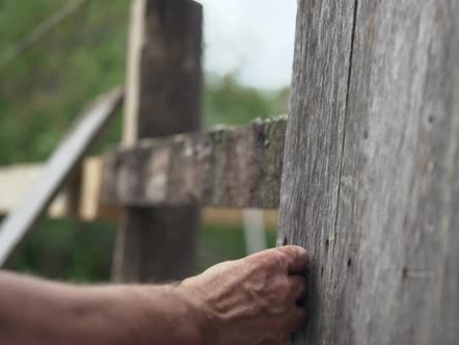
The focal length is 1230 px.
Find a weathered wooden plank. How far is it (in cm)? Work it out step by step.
Position in the image: (200, 168)
Edge pixels: (103, 181), (281, 158)
Apparent size = sqrt((281 - 103)**2 + (181 - 158)**2) = 179 px
Real size ~ 30.0 cm
Distance = focal length * real size / apparent size = 1230 * 30.0 / 179 = 206.1 cm
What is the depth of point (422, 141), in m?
1.356
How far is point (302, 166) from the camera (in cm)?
156.7
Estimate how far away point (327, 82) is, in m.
1.534
